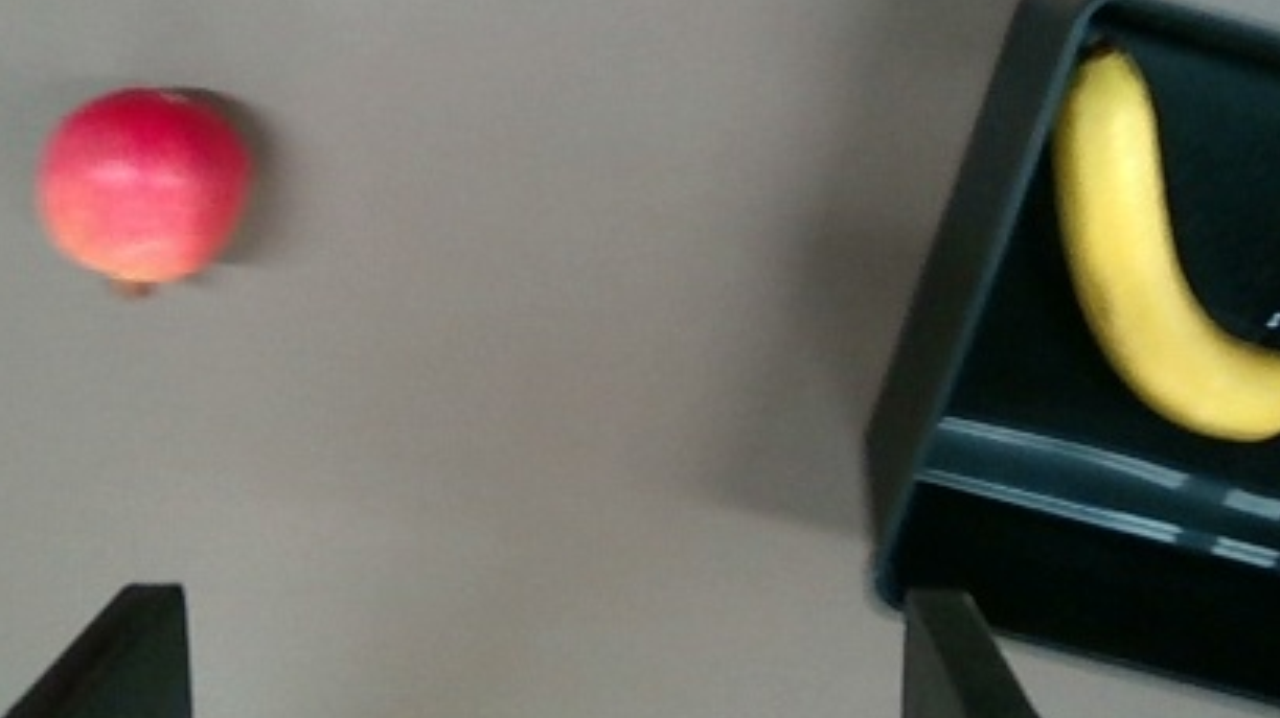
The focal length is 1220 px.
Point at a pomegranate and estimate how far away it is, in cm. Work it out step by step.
Location: (145, 186)
Endpoints: (36, 191), (252, 191)
Span in pixels = 252 - 36 = 216 px
Physical span ≈ 8.2 cm
Depth = focal length · physical span / span in pixels = 1220 · 8.2 / 216 = 46.3 cm
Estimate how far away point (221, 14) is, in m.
0.513
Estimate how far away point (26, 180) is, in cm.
53.8
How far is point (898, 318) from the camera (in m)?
0.535
